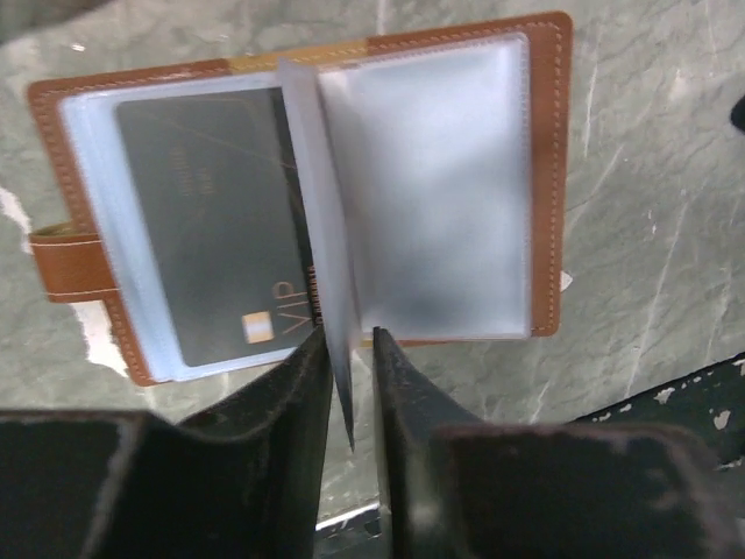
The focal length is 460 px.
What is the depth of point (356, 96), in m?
0.13
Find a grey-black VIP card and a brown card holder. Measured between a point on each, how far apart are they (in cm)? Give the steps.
Grey-black VIP card: pixel (211, 160), depth ≈ 13.6 cm
Brown card holder: pixel (68, 249), depth ≈ 13.6 cm
Gap across the image ≈ 5.1 cm
Depth gap = 13.6 - 13.6 = 0.0 cm
Total distance = √(gap across the image² + depth gap²) = √(5.1² + 0.0²) = 5.1 cm
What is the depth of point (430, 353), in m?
0.19
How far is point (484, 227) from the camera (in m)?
0.14
